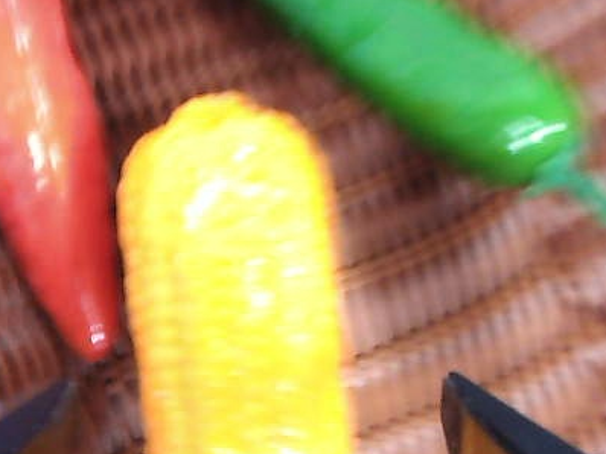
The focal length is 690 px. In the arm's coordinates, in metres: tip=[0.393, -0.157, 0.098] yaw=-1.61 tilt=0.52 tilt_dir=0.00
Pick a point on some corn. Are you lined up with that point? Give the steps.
Corn: at (226, 236)
Spot straight below the gripper: (270, 389)
Offset right in the image ≈ -0.009 m
Offset up in the image ≈ 0.031 m
Image right, in the arm's axes = (cos(yaw), sin(yaw)) = (cos(-1.61), sin(-1.61)) = (-0.039, -0.999)
Image up, in the arm's axes = (-sin(yaw), cos(yaw)) = (0.999, -0.039)
Move = offset right · image right + offset up · image up = -0.009 · (-0.039, -0.999) + 0.031 · (0.999, -0.039) = (0.031, 0.008) m
Target = tip + move = (0.393, -0.157) + (0.031, 0.008) = (0.424, -0.149) m
Distance to move = √(0.031² + 0.008²) = 0.032 m
Lined up (within 0.02 m)? 0.032 ≥ 0.02, so no
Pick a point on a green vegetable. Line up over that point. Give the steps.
Green vegetable: at (472, 98)
Spot straight below the gripper: (270, 389)
Offset right in the image ≈ 0.047 m
Offset up in the image ≈ 0.065 m
Image right, in the arm's axes = (cos(yaw), sin(yaw)) = (cos(-1.61), sin(-1.61)) = (-0.039, -0.999)
Image up, in the arm's axes = (-sin(yaw), cos(yaw)) = (0.999, -0.039)
Move = offset right · image right + offset up · image up = 0.047 · (-0.039, -0.999) + 0.065 · (0.999, -0.039) = (0.063, -0.049) m
Target = tip + move = (0.393, -0.157) + (0.063, -0.049) = (0.456, -0.206) m
Distance to move = √(0.063² + (-0.049)²) = 0.080 m
Lined up to begin with (within 0.02 m)? 0.080 ≥ 0.02, so no
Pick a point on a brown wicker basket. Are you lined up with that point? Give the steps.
Brown wicker basket: at (605, 331)
Spot straight below the gripper: (270, 389)
Offset right in the image ≈ 0.088 m
Offset up in the image ≈ 0.011 m
Image right, in the arm's axes = (cos(yaw), sin(yaw)) = (cos(-1.61), sin(-1.61)) = (-0.039, -0.999)
Image up, in the arm's axes = (-sin(yaw), cos(yaw)) = (0.999, -0.039)
Move = offset right · image right + offset up · image up = 0.088 · (-0.039, -0.999) + 0.011 · (0.999, -0.039) = (0.008, -0.088) m
Target = tip + move = (0.393, -0.157) + (0.008, -0.088) = (0.401, -0.245) m
Distance to move = √(0.008² + (-0.088)²) = 0.088 m
Lined up (within 0.02 m)? 0.088 ≥ 0.02, so no
